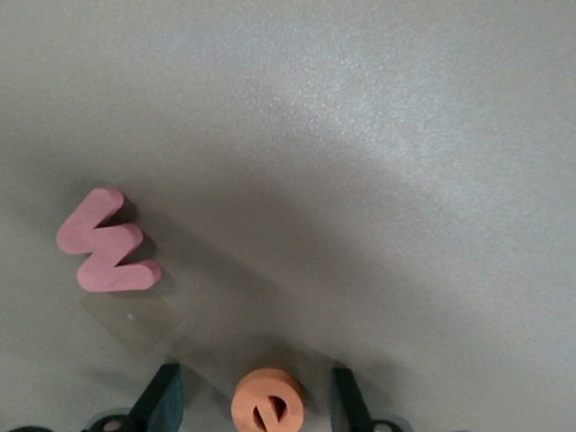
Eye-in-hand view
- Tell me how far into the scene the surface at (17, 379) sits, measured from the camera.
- It's roughly 15.4cm from the lens.
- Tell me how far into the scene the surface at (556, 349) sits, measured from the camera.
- It's roughly 14.8cm from the lens.
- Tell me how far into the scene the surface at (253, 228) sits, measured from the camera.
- It's roughly 14.4cm from the lens.
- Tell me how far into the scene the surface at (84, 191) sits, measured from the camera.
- It's roughly 14.4cm from the lens.
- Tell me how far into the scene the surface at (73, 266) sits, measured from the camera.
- It's roughly 14.7cm from the lens.
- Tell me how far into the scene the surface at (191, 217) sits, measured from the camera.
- It's roughly 14.4cm from the lens.
